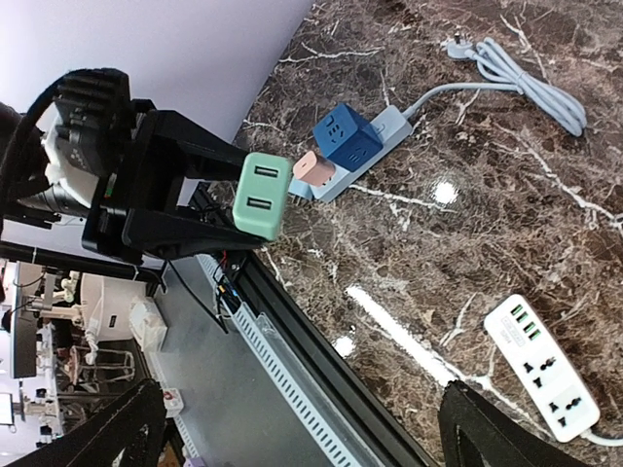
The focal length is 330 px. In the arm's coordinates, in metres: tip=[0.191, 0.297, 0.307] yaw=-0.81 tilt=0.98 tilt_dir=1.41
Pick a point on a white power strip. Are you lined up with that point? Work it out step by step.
White power strip: pixel (539, 362)
Going straight down, the gripper lands at: (491, 338)
Gap right in the picture ≈ 0.055 m
Gap up in the picture ≈ -0.026 m
Picture right, in the arm's axes = (cos(yaw), sin(yaw)) = (cos(-0.81), sin(-0.81)) = (0.689, -0.724)
Picture up, in the arm's axes = (-sin(yaw), cos(yaw)) = (0.724, 0.689)
Move = gap right × picture right + gap up × picture up = 0.055 × (0.689, -0.724) + (-0.026) × (0.724, 0.689) = (0.019, -0.058) m
Target = tip + move = (0.191, 0.297) + (0.019, -0.058) = (0.210, 0.239) m
Length of the move = √(0.019² + (-0.058)²) = 0.061 m
Lined up (within 0.02 m)? 0.061 ≥ 0.02, so no
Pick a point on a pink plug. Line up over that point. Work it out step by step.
Pink plug: pixel (312, 169)
Going straight down, the gripper lands at: (491, 338)
Gap right in the picture ≈ -0.195 m
Gap up in the picture ≈ 0.230 m
Picture right, in the arm's axes = (cos(yaw), sin(yaw)) = (cos(-0.81), sin(-0.81)) = (0.689, -0.724)
Picture up, in the arm's axes = (-sin(yaw), cos(yaw)) = (0.724, 0.689)
Move = gap right × picture right + gap up × picture up = -0.195 × (0.689, -0.724) + 0.230 × (0.724, 0.689) = (0.032, 0.300) m
Target = tip + move = (0.191, 0.297) + (0.032, 0.300) = (0.223, 0.597) m
Length of the move = √(0.032² + 0.300²) = 0.302 m
Already lined up (within 0.02 m)? 0.302 ≥ 0.02, so no
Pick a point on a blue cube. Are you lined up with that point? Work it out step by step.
Blue cube: pixel (347, 138)
Going straight down, the gripper lands at: (491, 338)
Gap right in the picture ≈ -0.121 m
Gap up in the picture ≈ 0.240 m
Picture right, in the arm's axes = (cos(yaw), sin(yaw)) = (cos(-0.81), sin(-0.81)) = (0.689, -0.724)
Picture up, in the arm's axes = (-sin(yaw), cos(yaw)) = (0.724, 0.689)
Move = gap right × picture right + gap up × picture up = -0.121 × (0.689, -0.724) + 0.240 × (0.724, 0.689) = (0.090, 0.253) m
Target = tip + move = (0.191, 0.297) + (0.090, 0.253) = (0.281, 0.550) m
Length of the move = √(0.090² + 0.253²) = 0.269 m
Lined up (within 0.02 m)? 0.269 ≥ 0.02, so no
